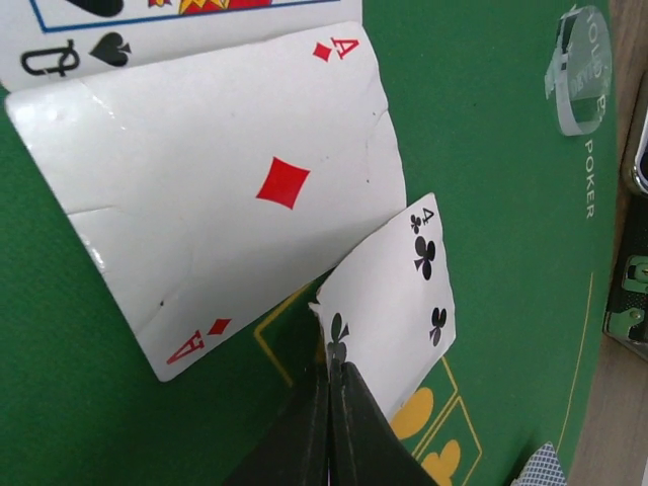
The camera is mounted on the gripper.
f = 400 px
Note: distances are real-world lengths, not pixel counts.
The spot at (557,33) and the spot at (583,234) sit about 116mm from each other.
Seen from the camera, the spot at (534,388) lies at a depth of 212mm.
Straight-line distance, the spot at (481,217) to the spot at (534,388): 114mm.
Of the spot at (207,120) and the spot at (583,234), the camera is farther from the spot at (583,234).
The nearer to the camera, of the spot at (563,294) and the spot at (557,33), is the spot at (557,33).
For the spot at (237,151) versus the spot at (481,217), the deeper object is the spot at (481,217).
The Euclidean distance from the spot at (207,120) to the spot at (563,294) measures 223mm.
